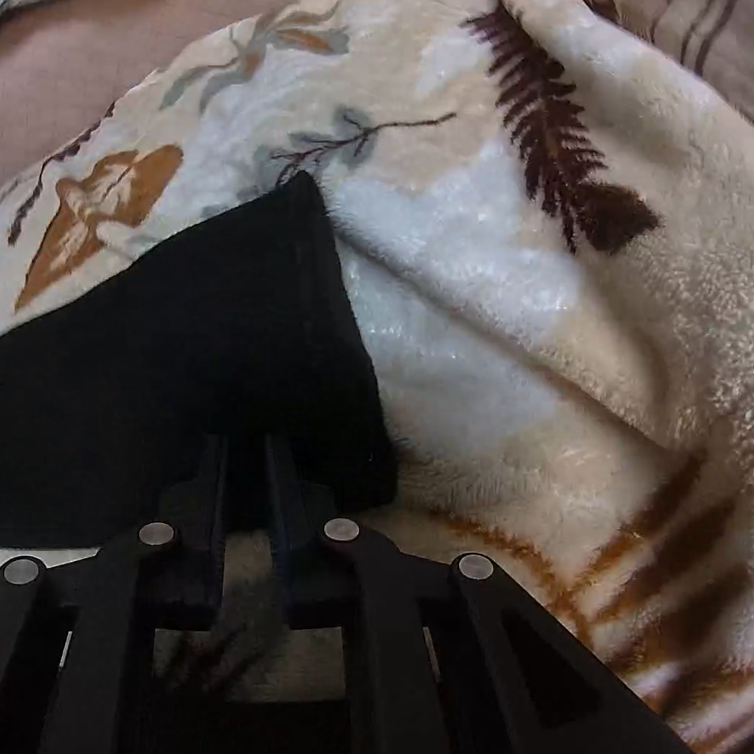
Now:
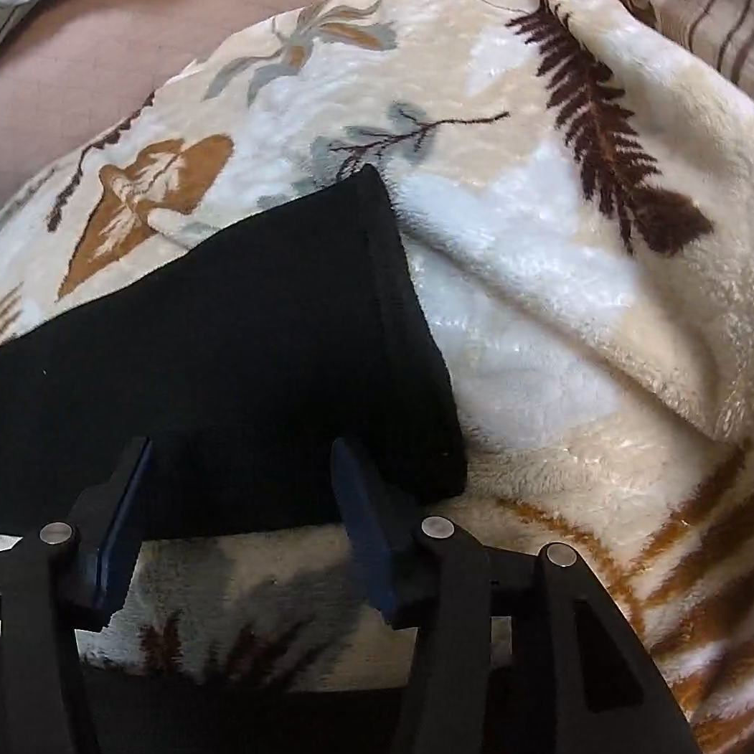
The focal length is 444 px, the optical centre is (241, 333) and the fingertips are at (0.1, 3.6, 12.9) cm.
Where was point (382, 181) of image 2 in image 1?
[318, 188]
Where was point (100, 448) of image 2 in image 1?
[46, 455]
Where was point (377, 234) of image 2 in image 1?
[308, 242]
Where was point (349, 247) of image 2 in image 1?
[281, 252]
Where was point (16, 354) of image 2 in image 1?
out of view
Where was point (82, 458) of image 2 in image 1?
[31, 464]
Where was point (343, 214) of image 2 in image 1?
[275, 223]
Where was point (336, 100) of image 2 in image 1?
[282, 106]
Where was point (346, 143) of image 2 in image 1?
[287, 150]
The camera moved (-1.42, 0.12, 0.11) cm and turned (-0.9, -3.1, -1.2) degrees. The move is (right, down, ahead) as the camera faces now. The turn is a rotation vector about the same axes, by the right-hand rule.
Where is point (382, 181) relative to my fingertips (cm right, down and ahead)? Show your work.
Same point in image 1: (318, 188)
Lens distortion: too large to triangulate
Depth ≈ 14.9 cm
Right of the camera ≈ 5.1 cm
Down from the camera ≈ -5.5 cm
Offset = (right, down, depth) - fingertips = (5.1, -5.5, 14.9) - (0.1, 3.6, 12.9) = (5.0, -9.1, 2.0) cm
If I closed now, would that point be between the fingertips? no
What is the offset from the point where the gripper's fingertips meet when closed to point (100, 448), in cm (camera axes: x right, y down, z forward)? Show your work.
Same point in image 1: (46, 455)
Lens distortion: too large to triangulate
Depth ≈ 15.6 cm
Right of the camera ≈ -5.3 cm
Down from the camera ≈ 4.3 cm
Offset = (right, down, depth) - fingertips = (-5.3, 4.3, 15.6) - (0.1, 3.6, 12.9) = (-5.4, 0.7, 2.7) cm
If I closed now, would that point be between the fingertips? no
